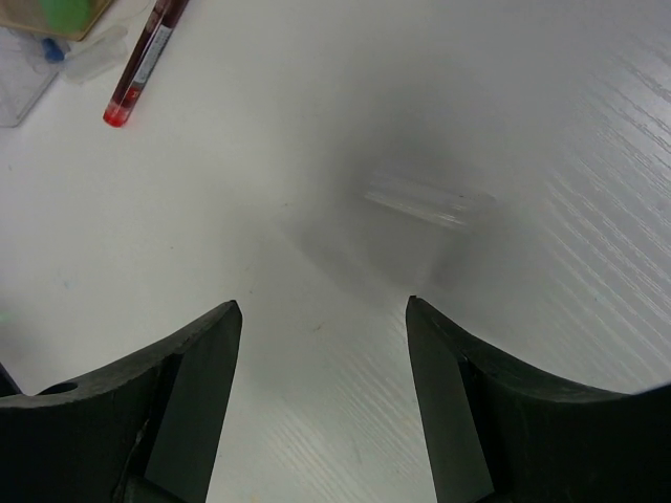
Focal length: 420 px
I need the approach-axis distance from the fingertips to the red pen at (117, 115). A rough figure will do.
10 cm.

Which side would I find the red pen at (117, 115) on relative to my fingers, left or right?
Left.

